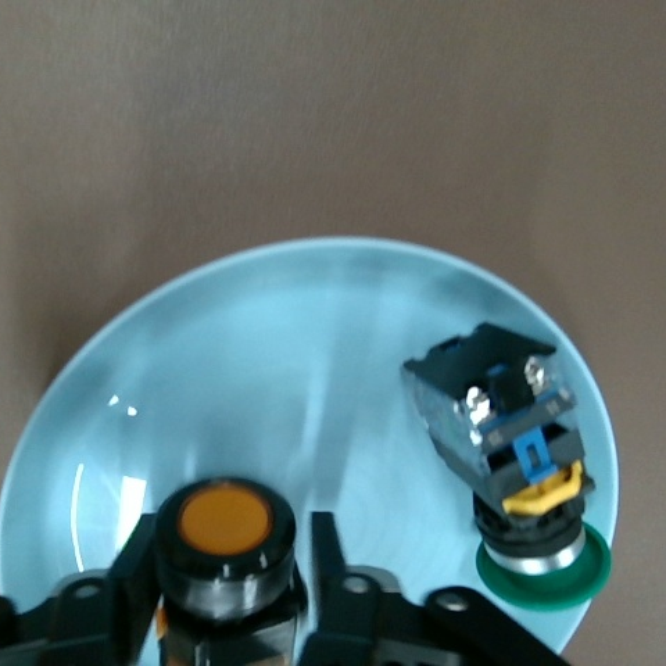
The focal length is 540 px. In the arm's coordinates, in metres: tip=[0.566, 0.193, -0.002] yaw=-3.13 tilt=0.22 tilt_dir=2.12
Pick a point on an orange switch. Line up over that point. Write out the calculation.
Orange switch: pixel (224, 525)
Going straight down, the gripper lands at: (238, 542)
Error right in the image ≈ -0.004 m
Error up in the image ≈ 0.025 m
Image right, in the arm's axes = (cos(yaw), sin(yaw)) = (cos(-3.13), sin(-3.13)) = (-1.000, -0.012)
Image up, in the arm's axes = (-sin(yaw), cos(yaw)) = (0.012, -1.000)
Move = error right × image right + error up × image up = -0.004 × (-1.000, -0.012) + 0.025 × (0.012, -1.000) = (0.004, -0.025) m
New position = tip + move = (0.566, 0.193) + (0.004, -0.025) = (0.570, 0.168) m
Length of the move = √(0.004² + (-0.025)²) = 0.025 m
Lined up to begin with (within 0.02 m)? 0.025 ≥ 0.02, so no
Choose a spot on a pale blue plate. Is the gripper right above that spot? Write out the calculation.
Pale blue plate: pixel (242, 348)
Going straight down, the gripper lands at: (238, 542)
Error right in the image ≈ 0.004 m
Error up in the image ≈ 0.060 m
Image right, in the arm's axes = (cos(yaw), sin(yaw)) = (cos(-3.13), sin(-3.13)) = (-1.000, -0.012)
Image up, in the arm's axes = (-sin(yaw), cos(yaw)) = (0.012, -1.000)
Move = error right × image right + error up × image up = 0.004 × (-1.000, -0.012) + 0.060 × (0.012, -1.000) = (-0.003, -0.060) m
New position = tip + move = (0.566, 0.193) + (-0.003, -0.060) = (0.563, 0.133) m
Length of the move = √((-0.003)² + (-0.060)²) = 0.060 m
Lined up (within 0.02 m)? 0.060 ≥ 0.02, so no
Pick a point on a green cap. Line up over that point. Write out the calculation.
Green cap: pixel (575, 579)
Going straight down, the gripper lands at: (238, 542)
Error right in the image ≈ 0.094 m
Error up in the image ≈ -0.003 m
Image right, in the arm's axes = (cos(yaw), sin(yaw)) = (cos(-3.13), sin(-3.13)) = (-1.000, -0.012)
Image up, in the arm's axes = (-sin(yaw), cos(yaw)) = (0.012, -1.000)
Move = error right × image right + error up × image up = 0.094 × (-1.000, -0.012) + (-0.003) × (0.012, -1.000) = (-0.094, 0.002) m
New position = tip + move = (0.566, 0.193) + (-0.094, 0.002) = (0.472, 0.195) m
Length of the move = √((-0.094)² + 0.002²) = 0.094 m
Lined up to begin with (within 0.02 m)? 0.094 ≥ 0.02, so no
